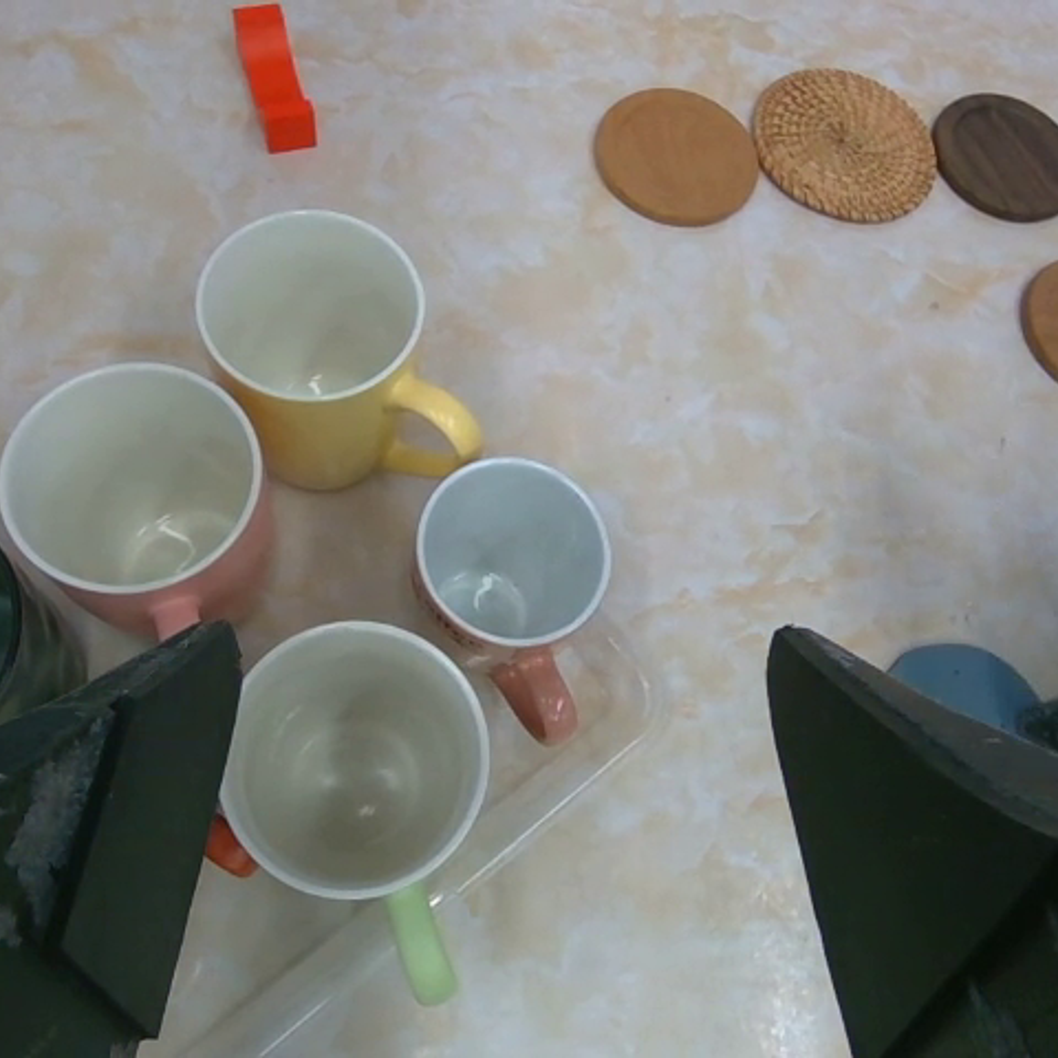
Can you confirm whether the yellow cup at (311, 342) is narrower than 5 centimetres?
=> no
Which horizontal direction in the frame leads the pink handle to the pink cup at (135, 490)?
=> left
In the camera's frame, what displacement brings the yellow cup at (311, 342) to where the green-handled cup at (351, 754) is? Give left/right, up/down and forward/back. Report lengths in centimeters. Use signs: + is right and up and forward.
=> (+2.2, -17.1, -2.9)
